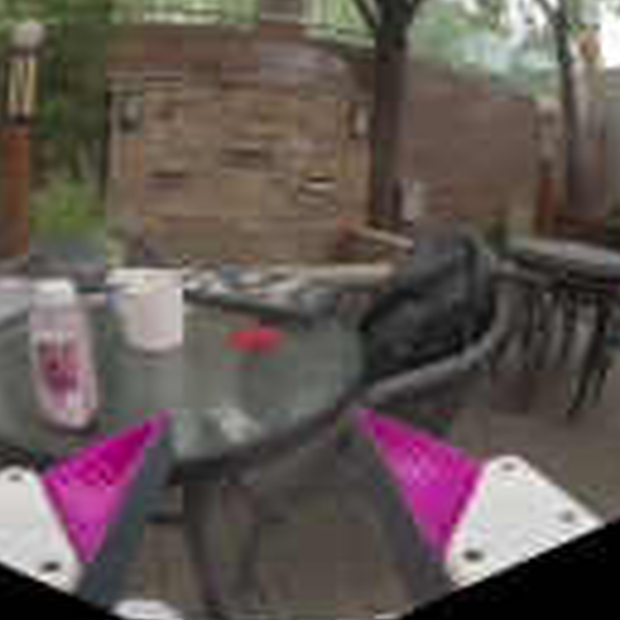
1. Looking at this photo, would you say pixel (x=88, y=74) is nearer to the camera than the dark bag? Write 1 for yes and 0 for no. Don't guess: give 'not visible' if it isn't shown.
0
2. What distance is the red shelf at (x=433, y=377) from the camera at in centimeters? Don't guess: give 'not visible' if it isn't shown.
not visible
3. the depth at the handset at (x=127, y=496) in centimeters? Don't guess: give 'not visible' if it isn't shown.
not visible
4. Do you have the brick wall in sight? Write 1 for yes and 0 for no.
1
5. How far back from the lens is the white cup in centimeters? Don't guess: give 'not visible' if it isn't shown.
60 cm
